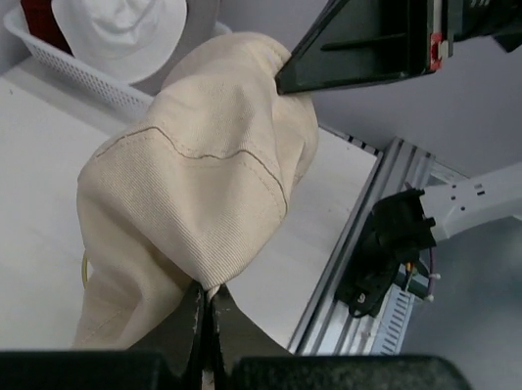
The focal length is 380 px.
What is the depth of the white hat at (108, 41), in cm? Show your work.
Physical span ≈ 19.6 cm
Endpoints: (68, 41), (177, 41)
Apparent span = 177 - 68 = 109 px
Depth = focal length · physical span / apparent span = 380 · 19.6 / 109 = 68.3 cm
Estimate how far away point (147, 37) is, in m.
0.671
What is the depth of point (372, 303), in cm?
58.4
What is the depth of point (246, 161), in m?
0.156
